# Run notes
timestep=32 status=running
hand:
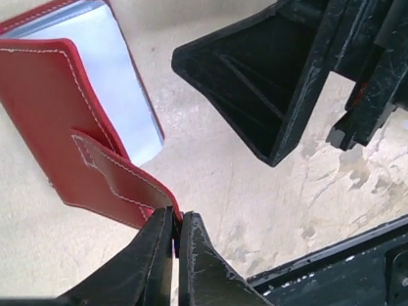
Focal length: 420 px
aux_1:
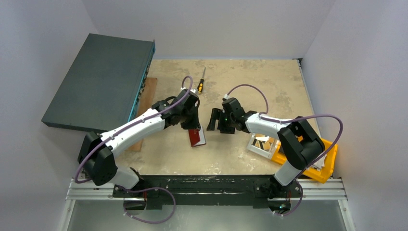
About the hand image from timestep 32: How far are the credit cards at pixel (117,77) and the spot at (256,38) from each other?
Around 9.5 centimeters.
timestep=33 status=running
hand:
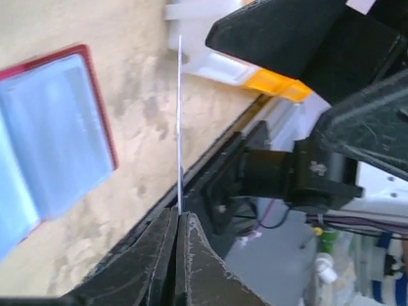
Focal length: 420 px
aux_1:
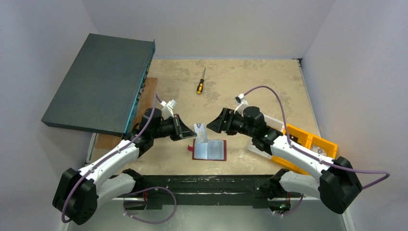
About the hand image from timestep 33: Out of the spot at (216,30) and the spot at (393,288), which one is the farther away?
The spot at (393,288).
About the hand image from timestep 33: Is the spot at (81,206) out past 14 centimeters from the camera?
Yes.
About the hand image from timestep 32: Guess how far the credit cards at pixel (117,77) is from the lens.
Around 23.6 centimeters.
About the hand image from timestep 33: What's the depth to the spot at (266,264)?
Around 67.5 centimeters.
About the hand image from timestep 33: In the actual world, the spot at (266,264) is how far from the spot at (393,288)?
Around 103.0 centimeters.
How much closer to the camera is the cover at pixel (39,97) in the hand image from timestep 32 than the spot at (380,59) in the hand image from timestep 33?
3.4 centimeters.
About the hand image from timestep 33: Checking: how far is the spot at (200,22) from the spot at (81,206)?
Around 19.6 centimeters.
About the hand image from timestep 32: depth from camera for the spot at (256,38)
Around 17.2 centimeters.
